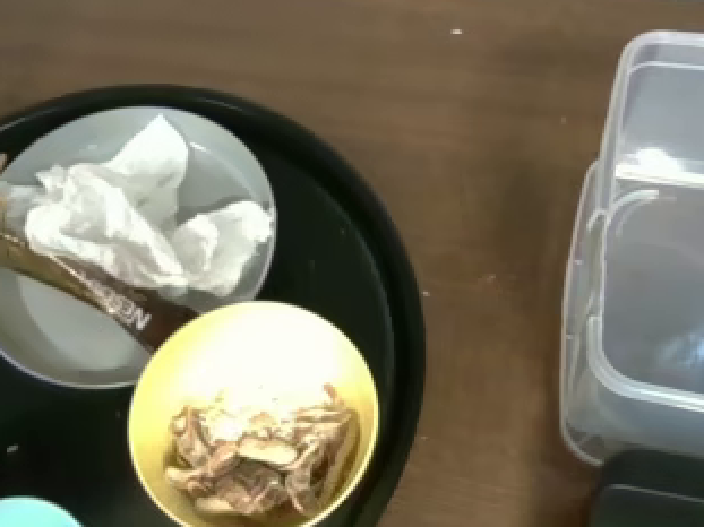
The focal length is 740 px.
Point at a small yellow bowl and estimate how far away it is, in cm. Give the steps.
Position in the image: (256, 344)
Opposite edges: (130, 422), (376, 422)
Apparent span = 376 - 130 = 246 px
True span ≈ 12.1 cm
Distance from the camera = focal length * true span / apparent span = 740 * 12.1 / 246 = 36.4 cm
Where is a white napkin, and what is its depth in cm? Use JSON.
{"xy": [96, 213], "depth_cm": 39.0}
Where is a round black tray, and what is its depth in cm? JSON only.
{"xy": [39, 433], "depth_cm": 41.0}
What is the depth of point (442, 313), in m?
0.417
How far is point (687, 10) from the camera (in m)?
0.483
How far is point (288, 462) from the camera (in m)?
0.358
